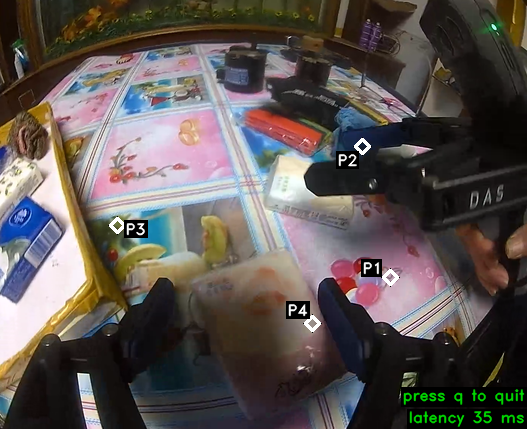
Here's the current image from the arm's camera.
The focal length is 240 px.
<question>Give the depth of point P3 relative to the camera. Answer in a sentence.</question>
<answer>From the viewpoint of this photo, point P3 is 0.149 meters away.</answer>
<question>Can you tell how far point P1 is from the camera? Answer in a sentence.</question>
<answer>The distance from the camera to point P1 is 0.153 meters.</answer>
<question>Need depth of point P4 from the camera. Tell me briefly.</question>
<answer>The camera is separated from point P4 by 0.102 meters.</answer>
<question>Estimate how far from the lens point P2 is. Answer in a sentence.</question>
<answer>The distance between the camera and point P2 comes out to 0.185 meters.</answer>
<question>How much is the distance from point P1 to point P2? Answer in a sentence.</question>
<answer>The distance of point P1 from point P2 is about 0.110 meters.</answer>
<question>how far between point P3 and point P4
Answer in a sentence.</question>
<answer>Going straight from point P3 to point P4 covers 0.146 meters.</answer>
